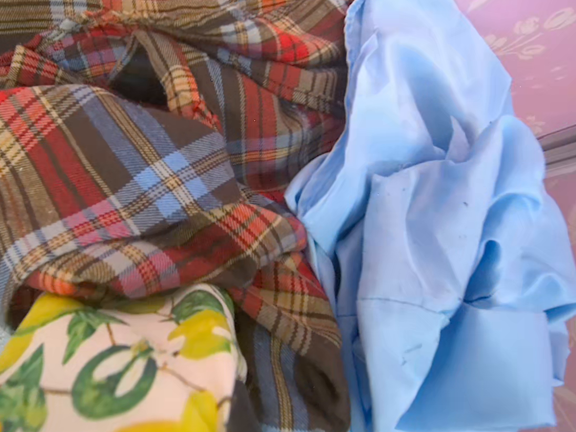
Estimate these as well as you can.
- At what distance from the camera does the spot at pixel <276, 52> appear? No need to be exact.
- 8 in
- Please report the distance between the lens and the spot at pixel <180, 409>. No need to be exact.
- 3 in
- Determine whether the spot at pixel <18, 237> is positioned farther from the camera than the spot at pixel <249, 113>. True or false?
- false
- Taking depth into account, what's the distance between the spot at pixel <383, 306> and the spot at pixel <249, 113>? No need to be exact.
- 5 in
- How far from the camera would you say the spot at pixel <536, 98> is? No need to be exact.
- 19 in
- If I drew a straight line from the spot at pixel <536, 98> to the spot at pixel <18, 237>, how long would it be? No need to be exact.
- 21 in
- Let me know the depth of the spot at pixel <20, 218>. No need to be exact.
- 4 in
